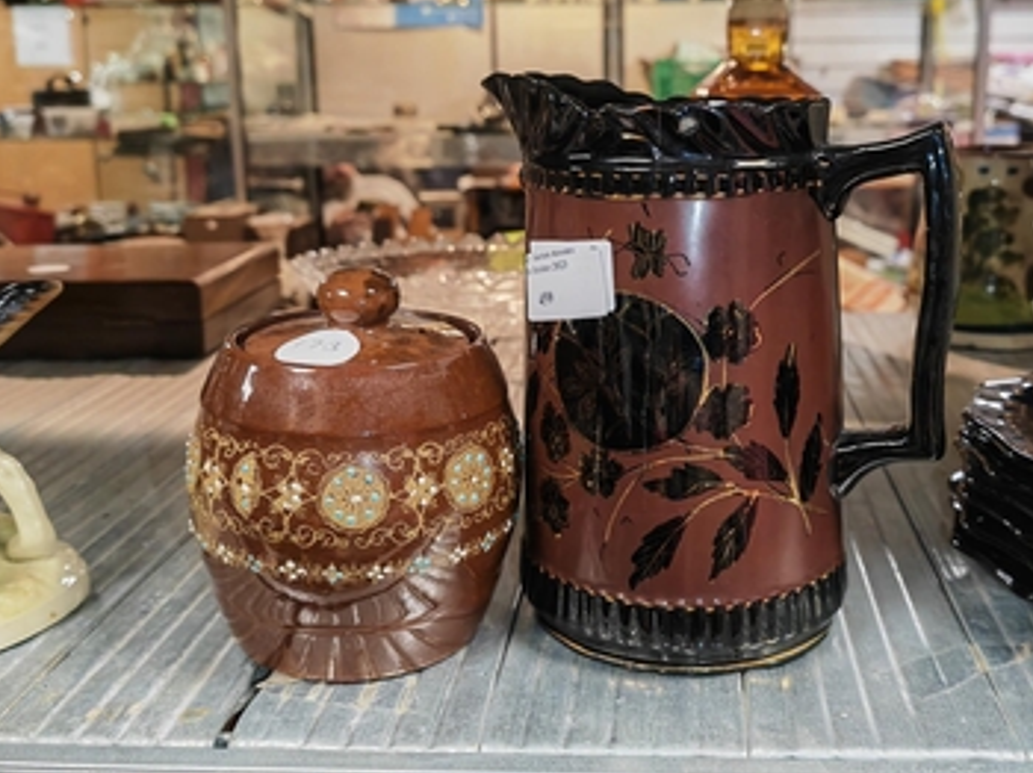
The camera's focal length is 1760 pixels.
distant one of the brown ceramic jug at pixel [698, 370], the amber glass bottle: the amber glass bottle
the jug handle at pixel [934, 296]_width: 0.058 m
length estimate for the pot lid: 0.087 m
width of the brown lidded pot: 0.120 m
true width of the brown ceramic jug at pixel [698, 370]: 0.205 m
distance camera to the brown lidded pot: 0.623 m
